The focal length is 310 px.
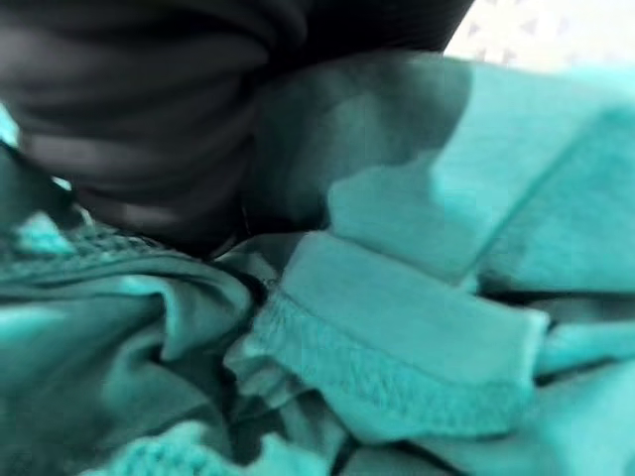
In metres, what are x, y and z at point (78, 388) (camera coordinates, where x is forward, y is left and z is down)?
(0.062, 0.044, 0.027)

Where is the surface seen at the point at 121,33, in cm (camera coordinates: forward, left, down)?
(6.8, 4.0, -4.8)

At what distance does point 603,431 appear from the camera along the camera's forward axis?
0.241ft

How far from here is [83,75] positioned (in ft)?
0.241

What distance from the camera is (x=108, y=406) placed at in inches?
2.51

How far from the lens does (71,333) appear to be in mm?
62

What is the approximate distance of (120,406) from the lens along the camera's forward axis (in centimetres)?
6.5

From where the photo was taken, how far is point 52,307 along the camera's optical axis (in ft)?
0.209

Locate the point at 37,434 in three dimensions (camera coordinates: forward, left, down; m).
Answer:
(0.061, 0.052, 0.036)

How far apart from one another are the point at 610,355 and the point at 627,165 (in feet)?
0.181

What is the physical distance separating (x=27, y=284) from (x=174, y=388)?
0.131ft

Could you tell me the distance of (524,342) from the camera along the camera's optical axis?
87 mm

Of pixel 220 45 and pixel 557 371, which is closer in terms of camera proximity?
pixel 220 45

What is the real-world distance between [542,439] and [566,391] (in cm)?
1.4

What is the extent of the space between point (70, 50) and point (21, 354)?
2.49 inches

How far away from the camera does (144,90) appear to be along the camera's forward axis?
78 millimetres

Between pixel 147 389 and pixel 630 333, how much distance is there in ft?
0.380

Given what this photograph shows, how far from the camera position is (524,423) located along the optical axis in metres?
0.088
